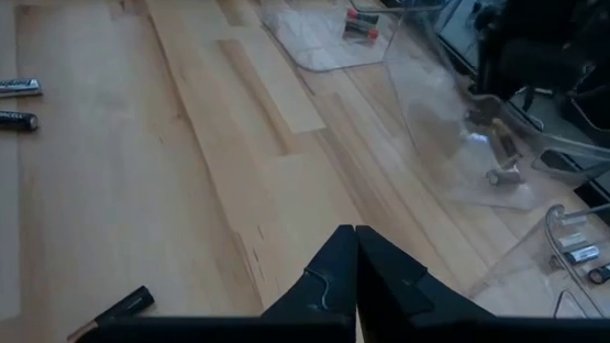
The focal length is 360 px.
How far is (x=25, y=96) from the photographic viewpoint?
332 millimetres

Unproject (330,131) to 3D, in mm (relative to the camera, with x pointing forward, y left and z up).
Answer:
(386, -28, 43)

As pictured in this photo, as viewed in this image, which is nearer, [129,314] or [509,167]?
[129,314]

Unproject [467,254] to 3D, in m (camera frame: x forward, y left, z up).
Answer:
(0.318, -0.148, -0.076)

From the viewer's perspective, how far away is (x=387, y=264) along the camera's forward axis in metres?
0.08

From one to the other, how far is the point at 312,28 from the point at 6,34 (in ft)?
1.17

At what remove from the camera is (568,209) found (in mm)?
384

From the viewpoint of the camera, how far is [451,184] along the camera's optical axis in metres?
0.37

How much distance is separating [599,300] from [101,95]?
50.8 cm

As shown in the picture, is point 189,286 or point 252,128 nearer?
point 189,286

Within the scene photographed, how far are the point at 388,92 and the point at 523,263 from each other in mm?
248

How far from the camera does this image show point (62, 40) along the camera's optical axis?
0.39 meters

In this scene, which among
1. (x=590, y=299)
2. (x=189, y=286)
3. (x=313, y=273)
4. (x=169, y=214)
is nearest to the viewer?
(x=313, y=273)

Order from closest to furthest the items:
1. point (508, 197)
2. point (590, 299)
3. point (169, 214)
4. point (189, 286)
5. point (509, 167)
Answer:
point (189, 286), point (169, 214), point (590, 299), point (508, 197), point (509, 167)

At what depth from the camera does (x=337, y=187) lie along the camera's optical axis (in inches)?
13.31

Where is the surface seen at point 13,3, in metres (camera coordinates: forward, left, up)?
(0.417, 0.332, 0.191)

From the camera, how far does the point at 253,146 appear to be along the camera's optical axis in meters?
0.35

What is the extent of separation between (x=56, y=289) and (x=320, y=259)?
23.4 cm

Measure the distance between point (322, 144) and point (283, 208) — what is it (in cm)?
9.2

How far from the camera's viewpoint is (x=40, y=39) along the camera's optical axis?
388 mm

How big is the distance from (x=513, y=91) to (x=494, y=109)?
3.5cm

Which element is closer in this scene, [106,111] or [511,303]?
[511,303]

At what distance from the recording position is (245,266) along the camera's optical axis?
0.27 metres
